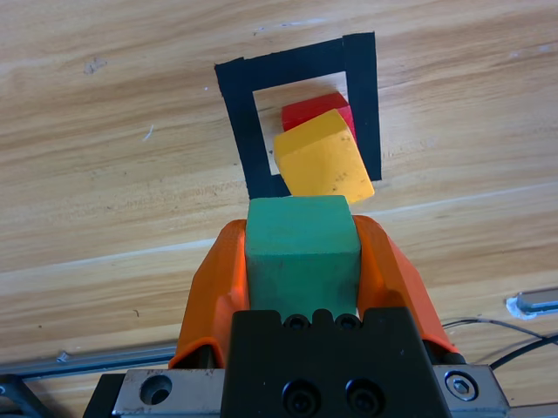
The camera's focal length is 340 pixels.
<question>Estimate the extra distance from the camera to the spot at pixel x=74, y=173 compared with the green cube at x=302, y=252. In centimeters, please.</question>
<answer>By about 13.8cm.</answer>
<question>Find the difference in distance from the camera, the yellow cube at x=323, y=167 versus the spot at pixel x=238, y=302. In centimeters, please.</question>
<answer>Approximately 6.8cm.</answer>
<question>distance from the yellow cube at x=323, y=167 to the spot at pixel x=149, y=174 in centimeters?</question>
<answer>They're about 14.8cm apart.</answer>
